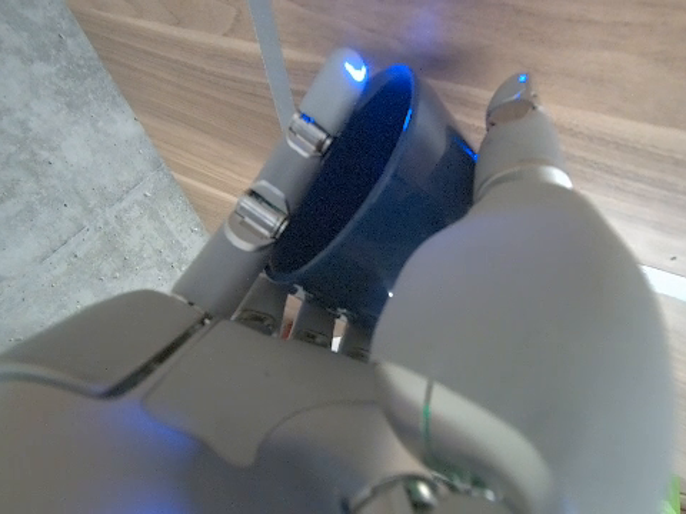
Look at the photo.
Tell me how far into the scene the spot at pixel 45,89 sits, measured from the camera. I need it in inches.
12.3
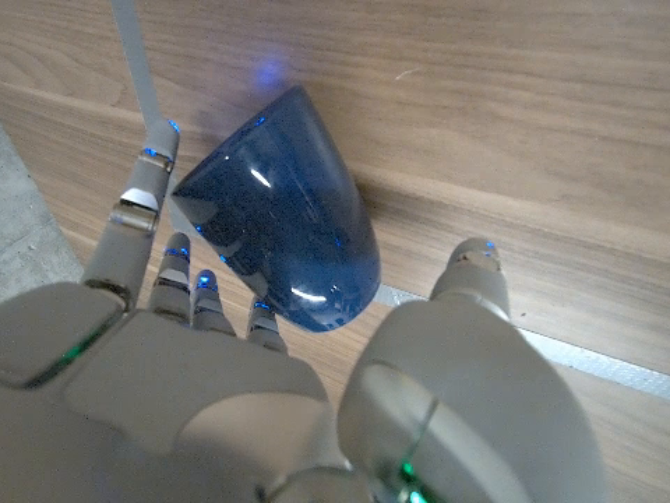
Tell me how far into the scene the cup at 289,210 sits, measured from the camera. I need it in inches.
5.4
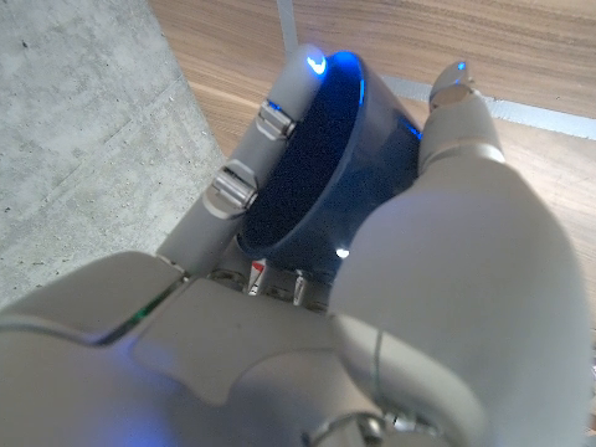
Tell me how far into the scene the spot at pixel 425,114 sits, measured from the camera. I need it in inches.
11.8
